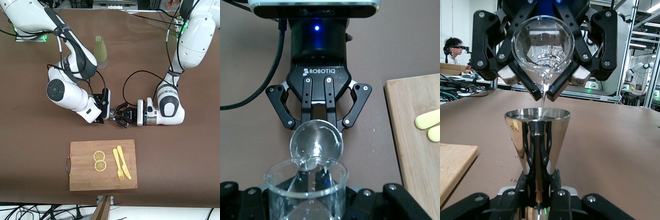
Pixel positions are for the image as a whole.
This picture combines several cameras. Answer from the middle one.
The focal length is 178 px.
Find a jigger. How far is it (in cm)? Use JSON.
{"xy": [317, 144], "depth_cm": 18.1}
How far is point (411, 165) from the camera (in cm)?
26.4
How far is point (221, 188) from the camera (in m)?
0.10
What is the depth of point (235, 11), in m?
0.42
